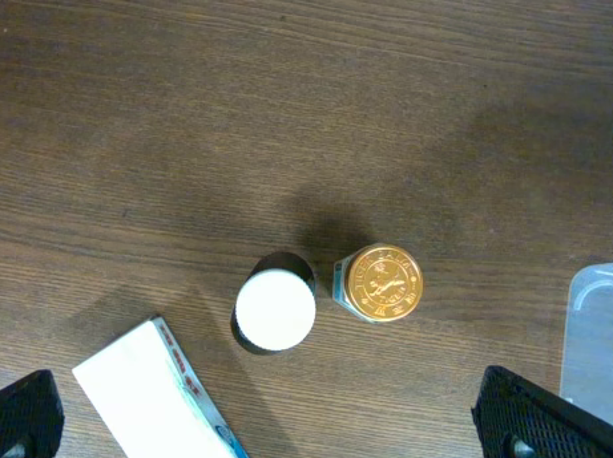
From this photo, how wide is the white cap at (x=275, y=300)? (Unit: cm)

3.0cm.

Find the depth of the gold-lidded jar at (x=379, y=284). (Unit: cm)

21.9cm.

